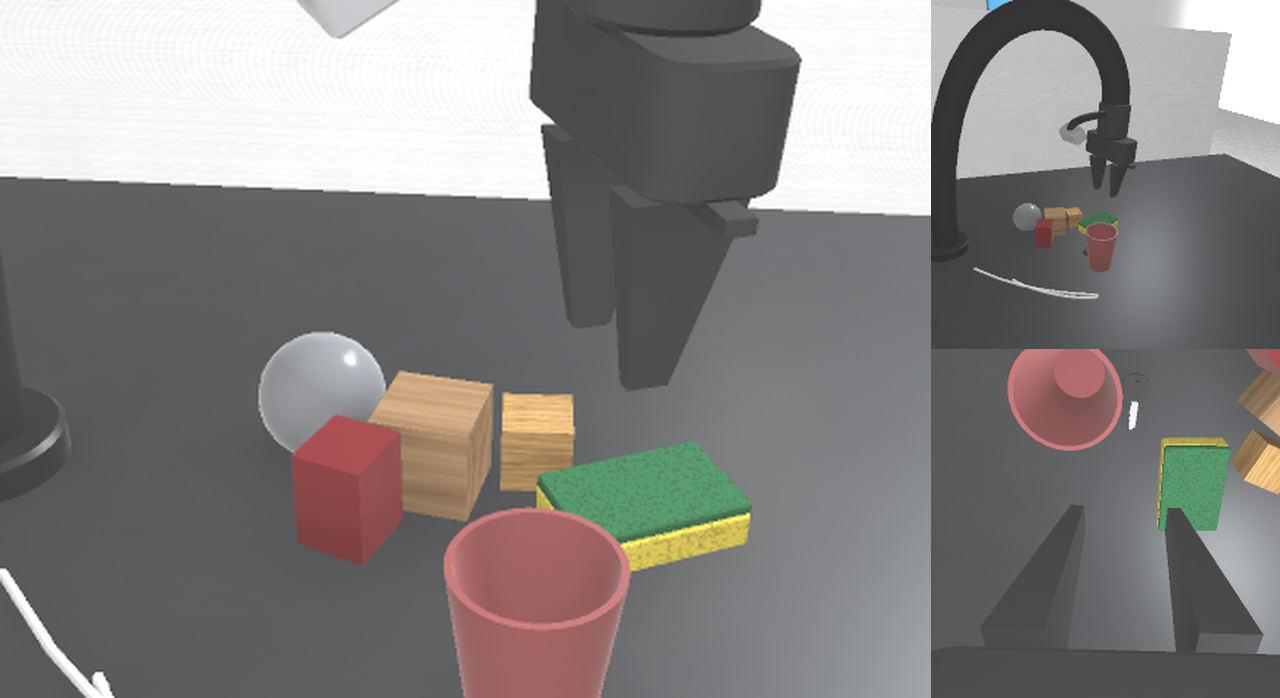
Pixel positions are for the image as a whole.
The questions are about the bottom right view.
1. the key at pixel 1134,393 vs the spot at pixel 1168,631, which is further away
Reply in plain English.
Comparing the key at pixel 1134,393 with the spot at pixel 1168,631, the object at greater depth is the spot at pixel 1168,631.
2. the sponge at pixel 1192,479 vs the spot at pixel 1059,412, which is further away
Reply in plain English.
Comparing the sponge at pixel 1192,479 with the spot at pixel 1059,412, the object at greater depth is the sponge at pixel 1192,479.
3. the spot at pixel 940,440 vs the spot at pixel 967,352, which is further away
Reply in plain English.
Comparing the spot at pixel 940,440 with the spot at pixel 967,352, the object at greater depth is the spot at pixel 940,440.
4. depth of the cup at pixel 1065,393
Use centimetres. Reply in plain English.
The picture puts the cup at pixel 1065,393 at a depth of 25.9 centimeters.
